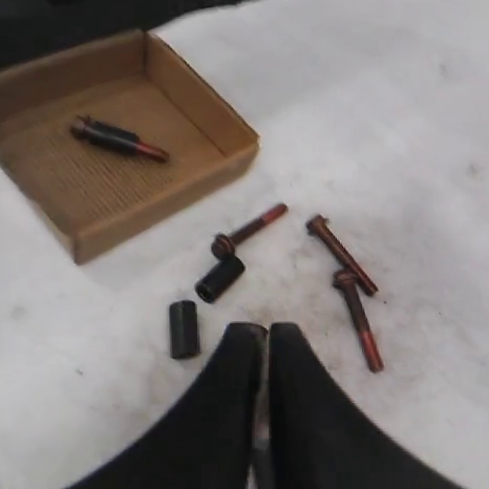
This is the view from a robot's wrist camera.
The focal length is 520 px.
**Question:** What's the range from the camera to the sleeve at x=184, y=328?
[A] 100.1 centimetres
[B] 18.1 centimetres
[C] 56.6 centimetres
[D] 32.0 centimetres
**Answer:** [D]

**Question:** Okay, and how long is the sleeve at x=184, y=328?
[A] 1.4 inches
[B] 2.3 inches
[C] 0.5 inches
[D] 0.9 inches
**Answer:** [A]

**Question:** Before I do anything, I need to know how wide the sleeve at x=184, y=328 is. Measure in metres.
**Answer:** 0.018 metres.

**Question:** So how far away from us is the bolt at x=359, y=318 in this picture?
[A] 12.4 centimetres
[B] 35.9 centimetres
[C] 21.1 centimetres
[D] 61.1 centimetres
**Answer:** [B]

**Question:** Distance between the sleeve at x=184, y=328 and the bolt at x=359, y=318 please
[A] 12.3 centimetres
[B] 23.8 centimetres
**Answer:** [A]

